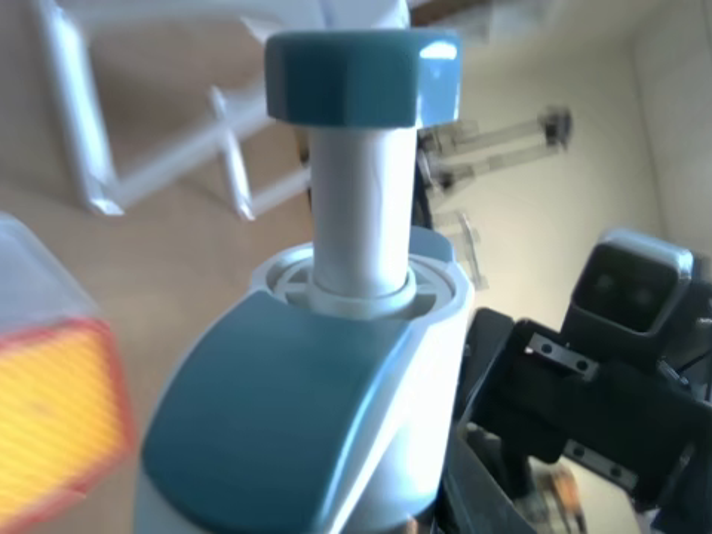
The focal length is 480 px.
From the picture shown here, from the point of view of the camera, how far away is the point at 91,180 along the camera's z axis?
38.2 centimetres

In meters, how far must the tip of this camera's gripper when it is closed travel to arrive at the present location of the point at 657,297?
0.206

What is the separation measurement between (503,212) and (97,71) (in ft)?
12.463

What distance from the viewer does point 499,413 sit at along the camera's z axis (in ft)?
0.911

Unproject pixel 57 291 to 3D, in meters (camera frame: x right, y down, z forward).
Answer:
(-0.218, 0.018, 0.339)

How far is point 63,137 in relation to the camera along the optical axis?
37.4 cm

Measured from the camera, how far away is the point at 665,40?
3.461 metres

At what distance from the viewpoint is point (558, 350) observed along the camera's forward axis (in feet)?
0.885

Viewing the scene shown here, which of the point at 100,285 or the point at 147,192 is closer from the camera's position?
the point at 100,285

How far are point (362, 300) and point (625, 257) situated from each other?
214 millimetres

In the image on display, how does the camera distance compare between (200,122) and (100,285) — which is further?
(200,122)

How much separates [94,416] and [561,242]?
4130 mm

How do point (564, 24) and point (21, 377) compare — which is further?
point (564, 24)

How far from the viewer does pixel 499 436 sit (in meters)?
0.274

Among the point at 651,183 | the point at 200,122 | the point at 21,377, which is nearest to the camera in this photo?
the point at 21,377

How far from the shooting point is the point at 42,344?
0.820 ft

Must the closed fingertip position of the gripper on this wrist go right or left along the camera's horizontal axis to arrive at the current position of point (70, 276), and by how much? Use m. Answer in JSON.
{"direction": "left", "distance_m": 0.213}

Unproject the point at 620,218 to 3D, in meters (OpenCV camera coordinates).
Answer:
(2.133, -0.389, 3.950)

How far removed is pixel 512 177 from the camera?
3911 millimetres

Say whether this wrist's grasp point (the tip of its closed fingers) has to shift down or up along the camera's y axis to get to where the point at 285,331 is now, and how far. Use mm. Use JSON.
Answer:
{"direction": "up", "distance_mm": 27}

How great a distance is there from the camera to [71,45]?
1.263 ft

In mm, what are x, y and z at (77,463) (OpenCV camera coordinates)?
(-155, 110, 259)

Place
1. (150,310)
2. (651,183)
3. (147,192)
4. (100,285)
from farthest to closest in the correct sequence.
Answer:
(651,183) → (147,192) → (150,310) → (100,285)

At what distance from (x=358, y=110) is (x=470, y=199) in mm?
4012

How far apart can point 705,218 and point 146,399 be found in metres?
4.180

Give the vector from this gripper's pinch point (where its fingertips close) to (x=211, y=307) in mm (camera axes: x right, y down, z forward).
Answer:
(-164, 11, 455)

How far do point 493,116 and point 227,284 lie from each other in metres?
3.699
